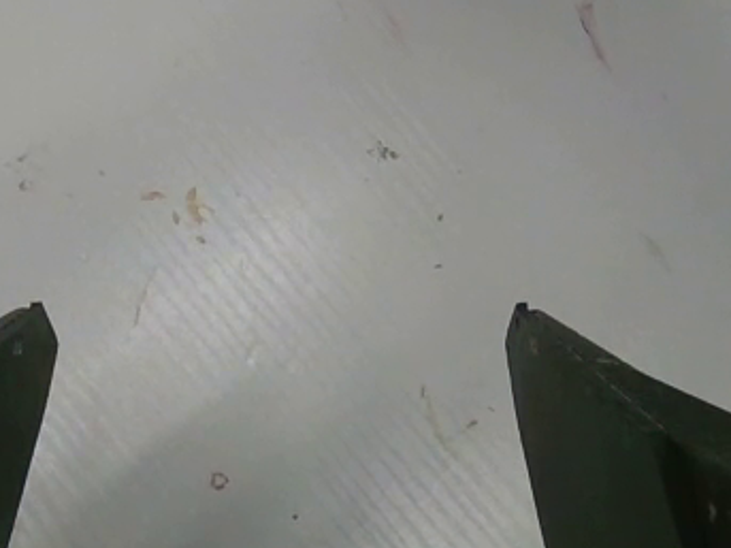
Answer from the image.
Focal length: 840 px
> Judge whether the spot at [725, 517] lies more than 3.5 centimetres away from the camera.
Yes
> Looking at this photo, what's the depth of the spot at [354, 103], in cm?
25.3 centimetres
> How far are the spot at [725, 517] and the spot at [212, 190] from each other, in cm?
17.6 centimetres
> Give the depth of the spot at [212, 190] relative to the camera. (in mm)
229 millimetres
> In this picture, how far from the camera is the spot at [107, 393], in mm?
203 millimetres
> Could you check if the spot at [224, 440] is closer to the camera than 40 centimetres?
Yes
